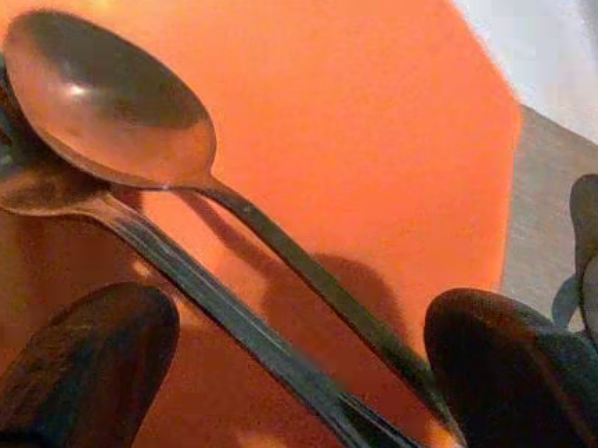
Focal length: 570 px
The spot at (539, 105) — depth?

around 31.2 centimetres

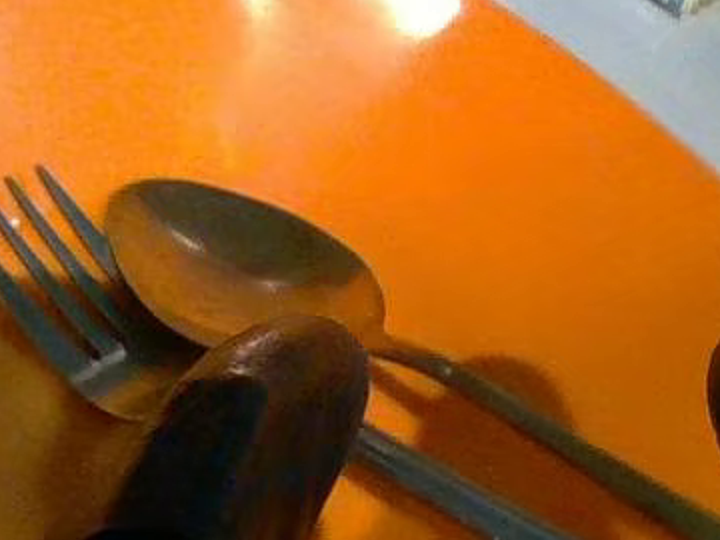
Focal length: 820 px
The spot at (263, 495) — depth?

around 7.1 centimetres

